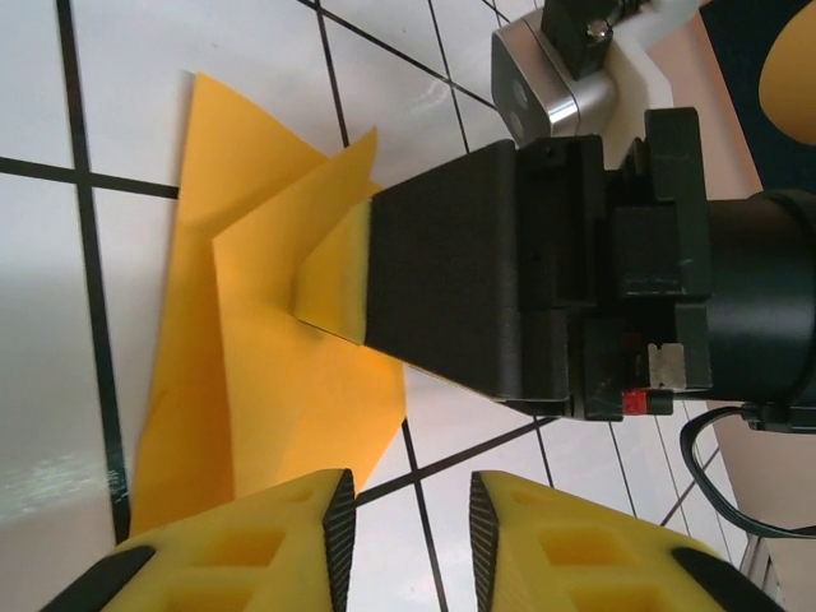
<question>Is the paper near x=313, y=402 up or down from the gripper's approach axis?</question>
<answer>down</answer>
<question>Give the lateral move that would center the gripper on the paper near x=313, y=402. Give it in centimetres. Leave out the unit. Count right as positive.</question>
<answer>-3.1</answer>
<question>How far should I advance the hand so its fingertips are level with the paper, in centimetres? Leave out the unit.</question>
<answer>6.2</answer>
